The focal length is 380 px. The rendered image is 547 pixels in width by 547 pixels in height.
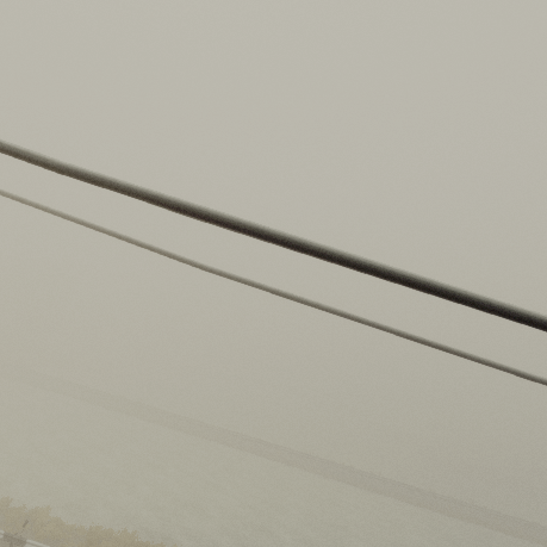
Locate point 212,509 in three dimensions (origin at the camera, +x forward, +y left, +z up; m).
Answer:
(25.60, 4.17, -16.48)

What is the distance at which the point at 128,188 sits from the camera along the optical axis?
224 cm

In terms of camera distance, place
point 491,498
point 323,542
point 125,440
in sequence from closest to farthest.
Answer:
point 323,542 < point 125,440 < point 491,498

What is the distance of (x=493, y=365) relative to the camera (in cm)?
406

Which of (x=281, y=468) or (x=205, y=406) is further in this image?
(x=205, y=406)

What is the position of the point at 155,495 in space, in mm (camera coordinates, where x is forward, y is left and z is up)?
(25777, 8083, -15420)

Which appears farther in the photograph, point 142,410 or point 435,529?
point 142,410

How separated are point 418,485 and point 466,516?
36.7 feet

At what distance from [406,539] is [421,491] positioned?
1380cm

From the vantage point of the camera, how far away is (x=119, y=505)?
22939 millimetres

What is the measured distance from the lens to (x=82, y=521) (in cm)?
1992

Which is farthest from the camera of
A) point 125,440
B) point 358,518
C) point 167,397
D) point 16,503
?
point 167,397

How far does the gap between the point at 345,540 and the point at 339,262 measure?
101ft

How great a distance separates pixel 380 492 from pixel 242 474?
1577cm

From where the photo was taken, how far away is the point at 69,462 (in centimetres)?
2779

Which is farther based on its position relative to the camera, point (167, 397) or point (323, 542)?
point (167, 397)
